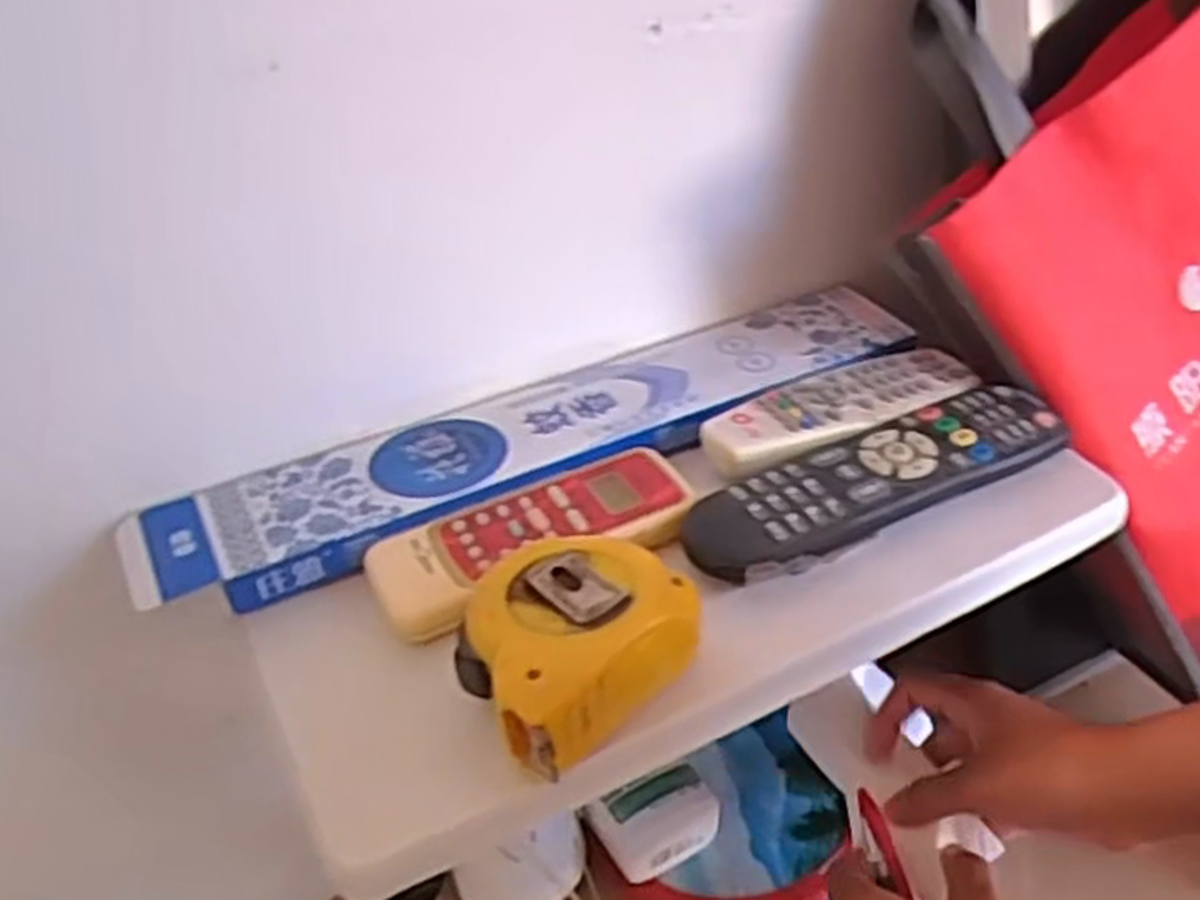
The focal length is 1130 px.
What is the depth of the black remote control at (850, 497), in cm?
49.5
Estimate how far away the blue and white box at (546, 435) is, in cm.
52.2
